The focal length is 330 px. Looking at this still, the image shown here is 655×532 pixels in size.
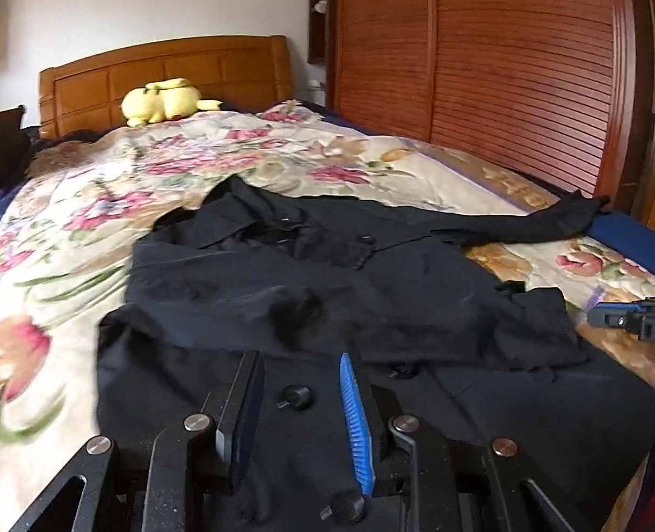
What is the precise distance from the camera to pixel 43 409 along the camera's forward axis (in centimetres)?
18.3

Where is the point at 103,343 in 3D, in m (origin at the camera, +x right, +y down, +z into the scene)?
(-0.197, 0.068, 0.240)

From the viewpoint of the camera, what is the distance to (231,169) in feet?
2.45

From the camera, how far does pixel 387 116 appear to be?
4.119 feet

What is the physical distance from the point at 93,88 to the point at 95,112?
0.14 m

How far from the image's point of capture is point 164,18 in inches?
47.95

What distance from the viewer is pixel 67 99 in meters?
1.09

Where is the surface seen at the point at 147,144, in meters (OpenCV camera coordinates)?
(-0.663, -0.464, 1.050)

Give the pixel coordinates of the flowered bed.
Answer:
(59, 252)

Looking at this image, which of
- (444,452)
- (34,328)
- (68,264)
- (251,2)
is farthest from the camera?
(251,2)

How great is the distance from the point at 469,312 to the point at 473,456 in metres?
0.26

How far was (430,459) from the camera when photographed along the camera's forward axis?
6.2cm

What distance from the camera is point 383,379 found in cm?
24.0

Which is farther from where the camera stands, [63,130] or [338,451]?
[63,130]

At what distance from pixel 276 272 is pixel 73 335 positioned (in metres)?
0.23

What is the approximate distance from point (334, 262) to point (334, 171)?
398 mm

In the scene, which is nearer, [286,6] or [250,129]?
[250,129]

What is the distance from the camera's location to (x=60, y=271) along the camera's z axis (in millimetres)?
358
